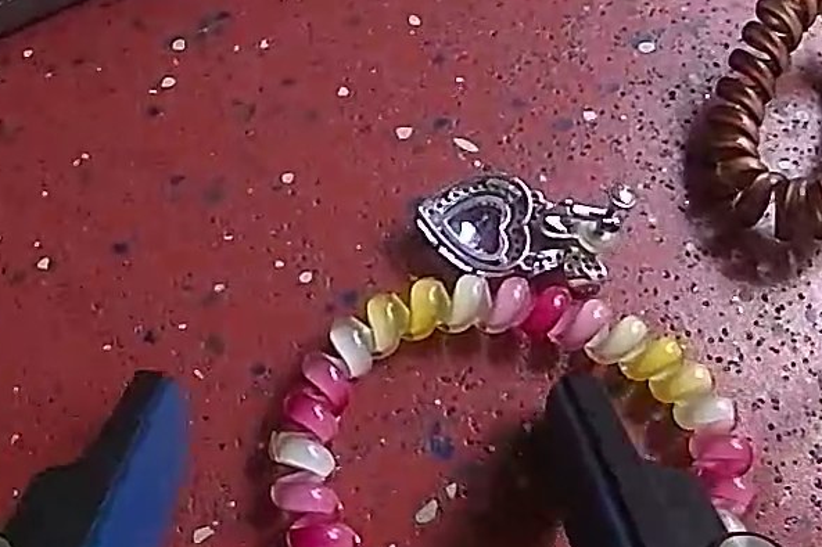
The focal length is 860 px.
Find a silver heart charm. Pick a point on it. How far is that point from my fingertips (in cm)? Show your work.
Where the fingertips would meet: at (363, 394), depth ≈ 13.1 cm
Silver heart charm: at (491, 227), depth ≈ 13.8 cm
Forward = object depth - fingertip depth = 13.8 - 13.1 = 0.7 cm
Right of the fingertips ≈ 2.1 cm
Down from the fingertips ≈ -2.6 cm
Distance = √(forward² + right² + down²) = √(0.7² + 2.1² + (-2.6)²) = 3.4 cm
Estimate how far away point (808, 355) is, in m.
0.132
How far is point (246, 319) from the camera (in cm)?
13.6
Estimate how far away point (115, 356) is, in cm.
13.2
